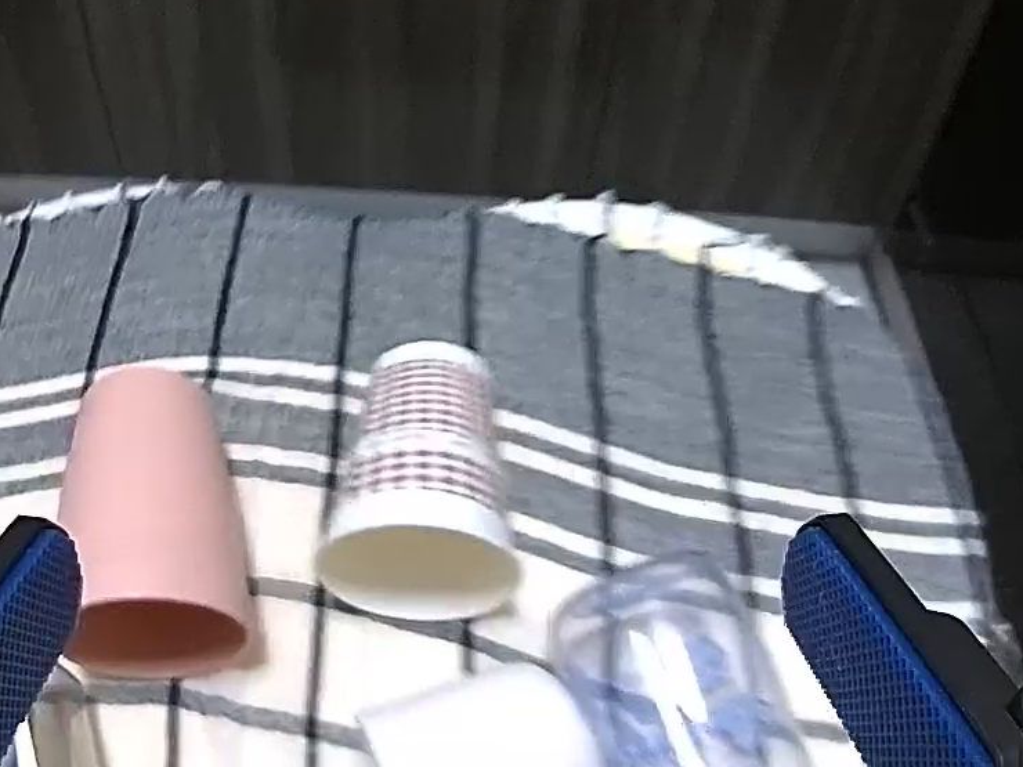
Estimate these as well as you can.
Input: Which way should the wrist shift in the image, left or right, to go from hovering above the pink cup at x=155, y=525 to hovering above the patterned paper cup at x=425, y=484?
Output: right
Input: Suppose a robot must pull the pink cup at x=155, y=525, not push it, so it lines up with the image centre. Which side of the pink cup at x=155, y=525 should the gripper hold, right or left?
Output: right
